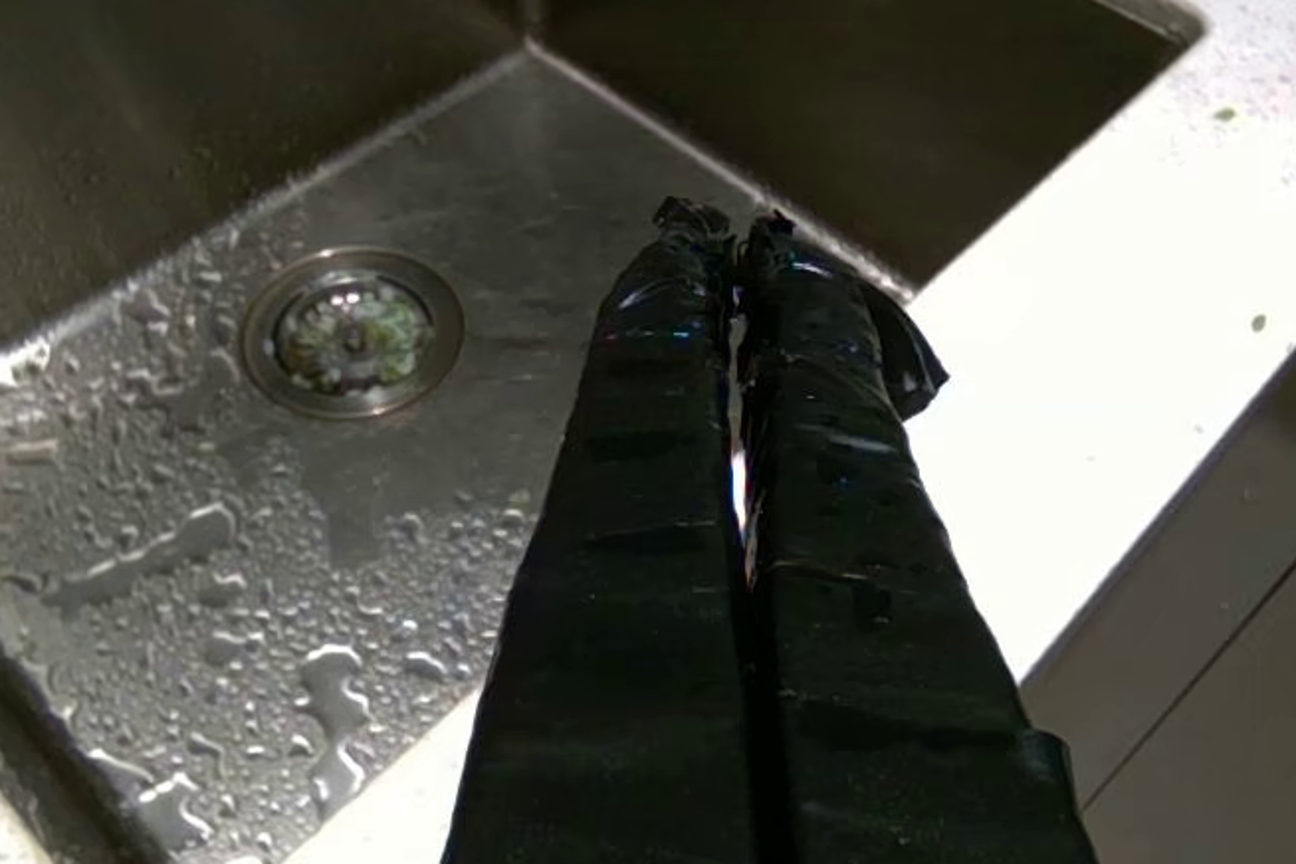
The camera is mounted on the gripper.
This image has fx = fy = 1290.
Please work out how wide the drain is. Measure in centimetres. about 11.4 centimetres
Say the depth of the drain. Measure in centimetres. about 67.8 centimetres
